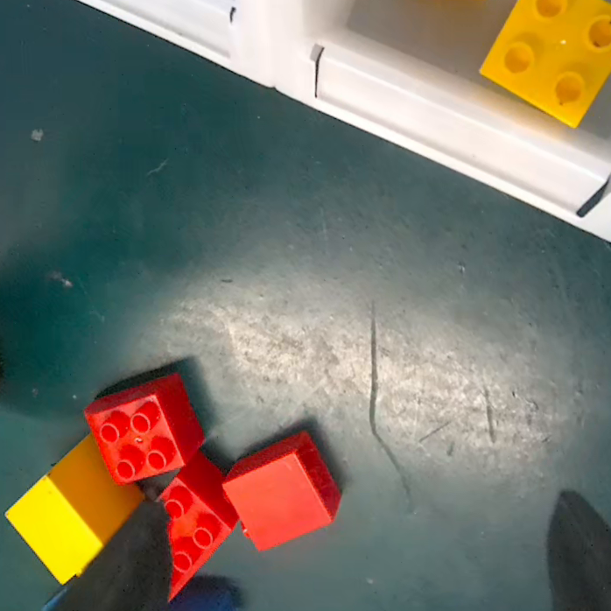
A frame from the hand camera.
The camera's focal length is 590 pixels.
Question: Drawing a vertical divider line midway between the red neighbour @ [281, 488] and the square yellow brick @ [76, 507], which side of it is the square yellow brick @ [76, 507] on, left or right?
Answer: Left

Question: Slicing the image top to bottom at a point between the square yellow brick @ [76, 507] and the red neighbour, would the square yellow brick @ [76, 507] be in the right or left half?
Answer: Left

